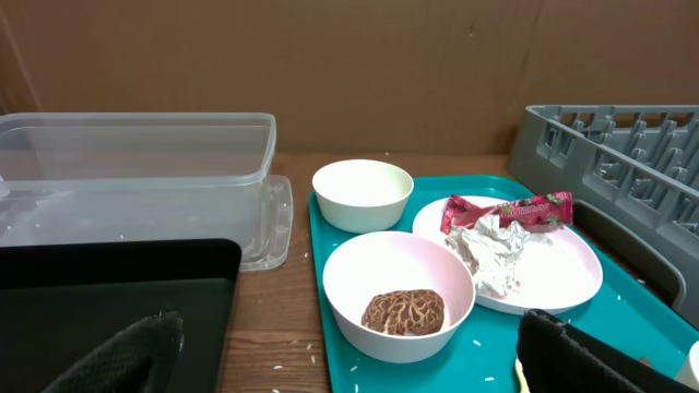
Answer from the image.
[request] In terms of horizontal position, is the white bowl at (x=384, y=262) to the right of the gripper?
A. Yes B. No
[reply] A
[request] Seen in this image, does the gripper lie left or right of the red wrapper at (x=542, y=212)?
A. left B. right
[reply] A
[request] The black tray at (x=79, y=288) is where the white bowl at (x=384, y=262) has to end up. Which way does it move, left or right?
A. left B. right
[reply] A
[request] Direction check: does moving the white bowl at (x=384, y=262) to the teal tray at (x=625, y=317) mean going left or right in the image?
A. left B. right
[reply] B
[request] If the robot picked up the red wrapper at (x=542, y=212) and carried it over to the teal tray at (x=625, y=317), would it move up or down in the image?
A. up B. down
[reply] B
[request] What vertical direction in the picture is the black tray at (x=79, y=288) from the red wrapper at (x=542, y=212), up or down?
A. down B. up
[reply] A
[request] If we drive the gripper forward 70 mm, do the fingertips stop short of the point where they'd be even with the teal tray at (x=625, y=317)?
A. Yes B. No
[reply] A
